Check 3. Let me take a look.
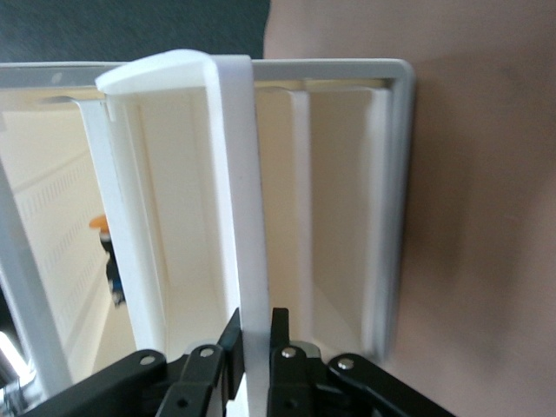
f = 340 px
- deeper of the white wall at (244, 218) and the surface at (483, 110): the surface at (483, 110)
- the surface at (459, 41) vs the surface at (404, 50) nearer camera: the surface at (459, 41)
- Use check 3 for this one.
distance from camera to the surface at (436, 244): 0.254 metres
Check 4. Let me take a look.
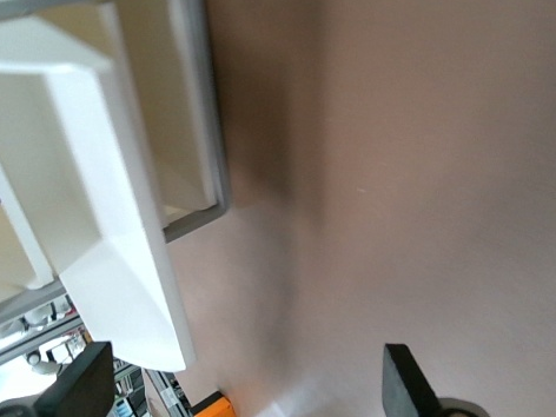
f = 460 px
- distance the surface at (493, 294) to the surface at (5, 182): 0.391 metres
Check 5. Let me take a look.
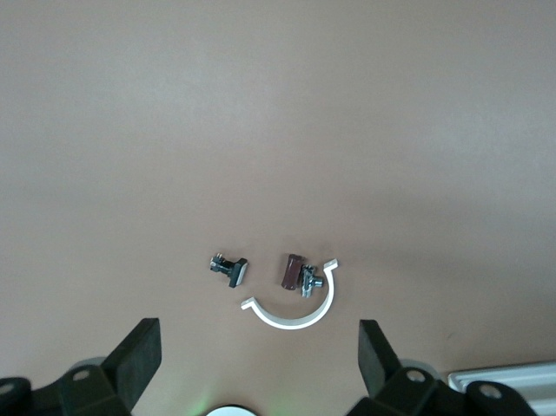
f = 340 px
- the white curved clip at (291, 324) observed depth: 0.640 metres
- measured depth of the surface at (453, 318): 0.634 metres
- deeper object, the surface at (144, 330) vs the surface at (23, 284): the surface at (23, 284)
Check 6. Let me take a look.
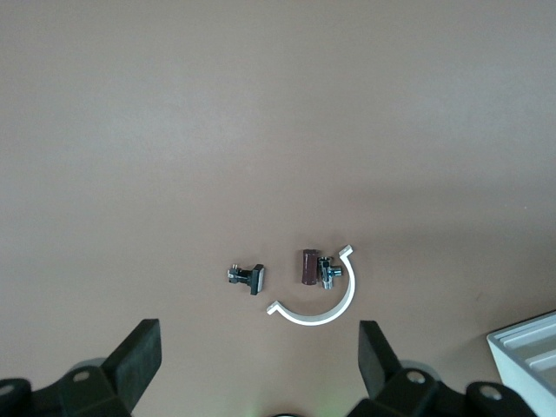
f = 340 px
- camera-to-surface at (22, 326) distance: 0.674 metres
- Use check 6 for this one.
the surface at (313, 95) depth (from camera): 0.583 metres
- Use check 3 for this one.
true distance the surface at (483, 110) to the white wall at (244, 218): 0.168 metres
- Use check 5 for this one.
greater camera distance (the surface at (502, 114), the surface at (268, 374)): the surface at (268, 374)
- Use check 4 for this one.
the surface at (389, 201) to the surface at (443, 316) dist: 0.092 metres
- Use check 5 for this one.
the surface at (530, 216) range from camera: 0.587 metres
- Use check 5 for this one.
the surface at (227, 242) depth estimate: 0.633 metres
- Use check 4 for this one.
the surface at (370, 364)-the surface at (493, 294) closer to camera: the surface at (493, 294)
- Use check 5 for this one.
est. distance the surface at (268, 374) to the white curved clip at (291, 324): 0.134 metres
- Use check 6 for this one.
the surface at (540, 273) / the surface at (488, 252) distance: 0.109 metres
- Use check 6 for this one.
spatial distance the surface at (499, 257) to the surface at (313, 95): 0.457 metres
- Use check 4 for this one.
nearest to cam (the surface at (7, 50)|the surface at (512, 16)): the surface at (512, 16)
